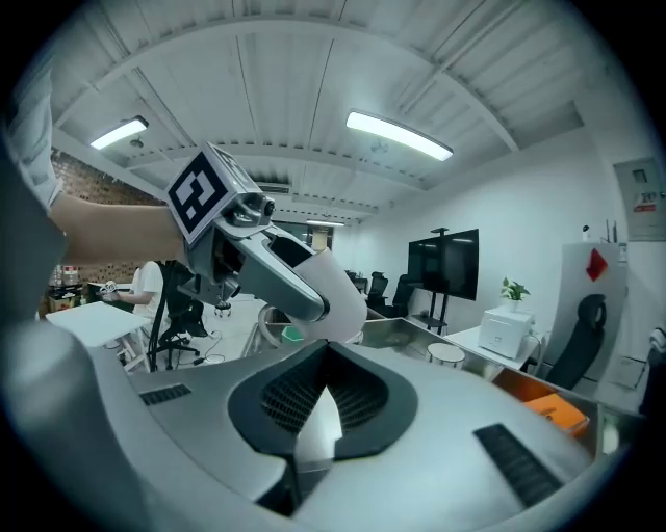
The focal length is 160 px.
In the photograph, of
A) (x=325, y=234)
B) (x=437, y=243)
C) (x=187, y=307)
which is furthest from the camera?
(x=325, y=234)

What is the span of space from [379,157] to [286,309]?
2.68 metres

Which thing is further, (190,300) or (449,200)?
(449,200)

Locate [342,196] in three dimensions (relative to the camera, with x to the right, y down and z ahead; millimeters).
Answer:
(383, -1645, 3750)

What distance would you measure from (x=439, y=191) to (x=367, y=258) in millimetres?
2760

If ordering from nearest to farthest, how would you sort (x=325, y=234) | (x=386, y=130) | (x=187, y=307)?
(x=386, y=130), (x=187, y=307), (x=325, y=234)

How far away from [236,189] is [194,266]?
80 mm

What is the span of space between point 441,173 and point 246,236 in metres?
3.10

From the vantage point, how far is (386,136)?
120.1 centimetres

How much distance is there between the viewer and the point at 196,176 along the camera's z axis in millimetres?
98

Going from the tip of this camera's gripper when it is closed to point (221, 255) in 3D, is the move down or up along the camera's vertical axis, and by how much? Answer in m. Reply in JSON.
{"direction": "up", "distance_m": 0.059}

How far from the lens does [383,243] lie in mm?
3864

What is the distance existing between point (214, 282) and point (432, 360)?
0.34 m

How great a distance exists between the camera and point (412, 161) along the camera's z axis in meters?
2.00

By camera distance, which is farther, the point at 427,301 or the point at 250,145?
the point at 427,301

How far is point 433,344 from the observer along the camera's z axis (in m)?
0.27

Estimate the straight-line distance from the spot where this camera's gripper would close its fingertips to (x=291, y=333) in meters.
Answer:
0.26

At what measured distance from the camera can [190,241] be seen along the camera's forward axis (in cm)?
10.6

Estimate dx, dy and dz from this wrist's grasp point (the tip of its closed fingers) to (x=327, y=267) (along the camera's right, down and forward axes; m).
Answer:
(0.007, -0.048, 0.038)

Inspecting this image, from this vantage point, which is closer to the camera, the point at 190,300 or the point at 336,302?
the point at 336,302

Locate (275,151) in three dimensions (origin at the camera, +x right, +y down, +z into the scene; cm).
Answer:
(-76.4, -163.2, 195.3)

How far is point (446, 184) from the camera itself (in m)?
2.01

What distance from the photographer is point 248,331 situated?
2.33 metres

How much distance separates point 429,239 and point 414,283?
69.3 cm

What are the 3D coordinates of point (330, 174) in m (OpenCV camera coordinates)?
(0.054, -1.680, 2.745)

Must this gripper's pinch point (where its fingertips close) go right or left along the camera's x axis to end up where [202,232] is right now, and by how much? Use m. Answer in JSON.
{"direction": "left", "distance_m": 0.094}

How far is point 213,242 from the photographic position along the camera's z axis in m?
0.11
